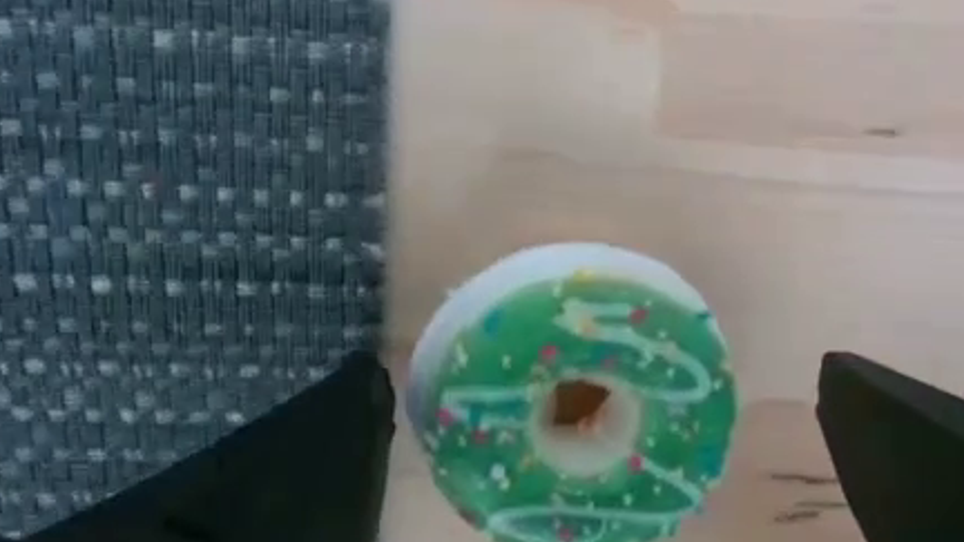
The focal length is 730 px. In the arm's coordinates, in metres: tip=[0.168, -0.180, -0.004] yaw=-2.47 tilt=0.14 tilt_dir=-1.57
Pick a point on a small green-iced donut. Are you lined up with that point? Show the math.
Small green-iced donut: at (619, 422)
Going straight down, the gripper lands at: (614, 381)
Error right in the picture ≈ 0.001 m
Error up in the picture ≈ -0.007 m
Picture right, in the arm's axes = (cos(yaw), sin(yaw)) = (cos(-2.47), sin(-2.47)) = (-0.783, -0.622)
Picture up, in the arm's axes = (-sin(yaw), cos(yaw)) = (0.622, -0.783)
Move = error right × picture right + error up × picture up = 0.001 × (-0.783, -0.622) + (-0.007) × (0.622, -0.783) = (-0.005, 0.005) m
Target = tip + move = (0.168, -0.180) + (-0.005, 0.005) = (0.163, -0.175) m
Length of the move = √((-0.005)² + 0.005²) = 0.007 m
Lined up (within 0.02 m)? 0.007 < 0.02, so yes
